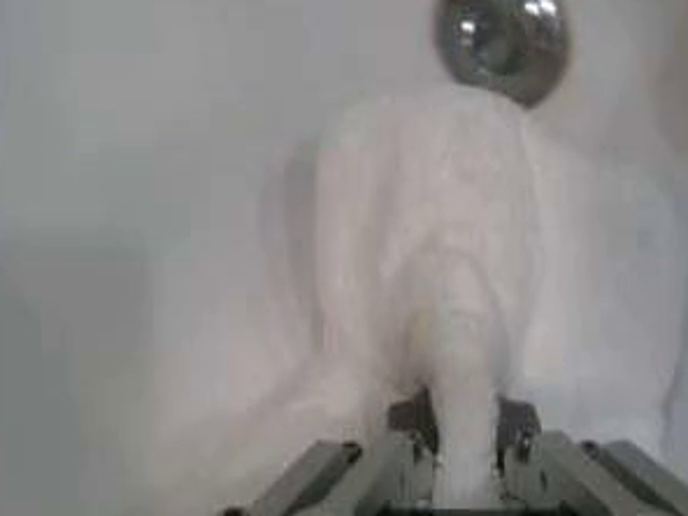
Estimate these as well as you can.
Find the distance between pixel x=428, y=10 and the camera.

About 0.334 m

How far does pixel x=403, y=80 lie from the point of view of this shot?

About 0.332 m

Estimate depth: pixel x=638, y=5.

About 0.314 m

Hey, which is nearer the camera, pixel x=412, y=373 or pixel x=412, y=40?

Pixel x=412, y=373

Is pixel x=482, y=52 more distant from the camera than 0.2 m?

Yes

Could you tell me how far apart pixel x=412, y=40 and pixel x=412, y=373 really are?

About 0.158 m

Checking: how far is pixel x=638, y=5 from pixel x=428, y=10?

About 0.093 m

